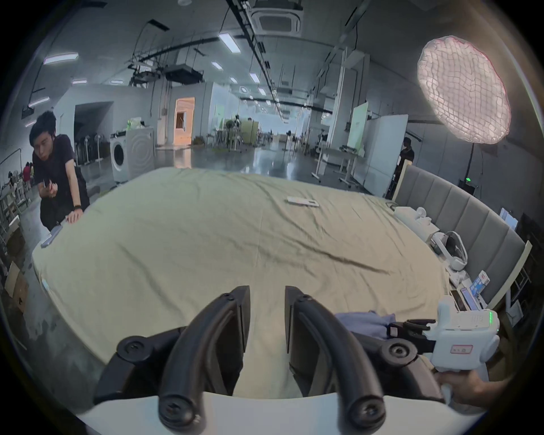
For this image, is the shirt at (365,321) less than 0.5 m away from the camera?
yep
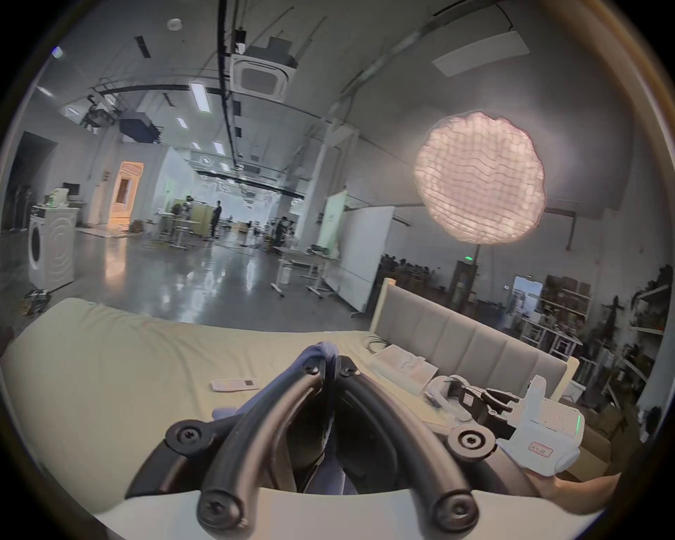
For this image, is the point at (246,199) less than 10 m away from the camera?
yep
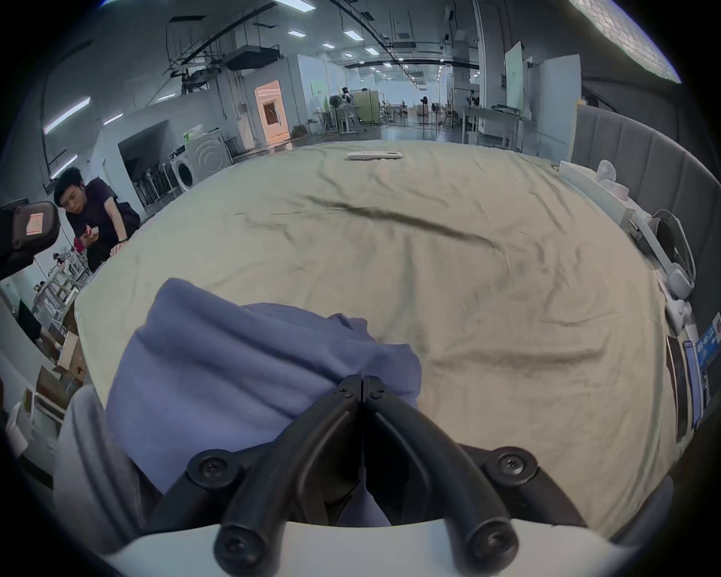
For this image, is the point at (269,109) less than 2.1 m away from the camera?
nope
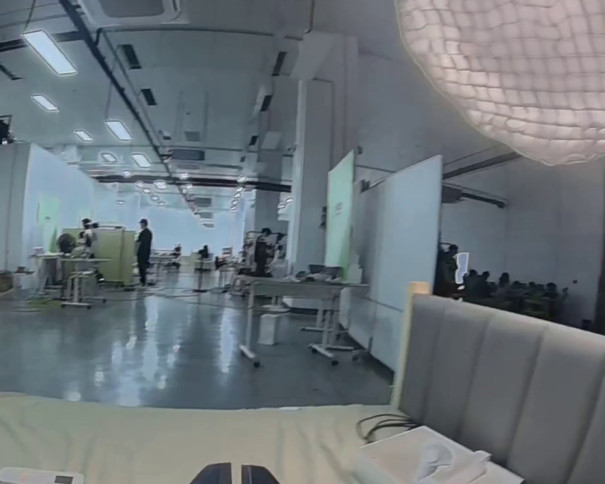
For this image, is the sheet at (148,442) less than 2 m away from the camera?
yep
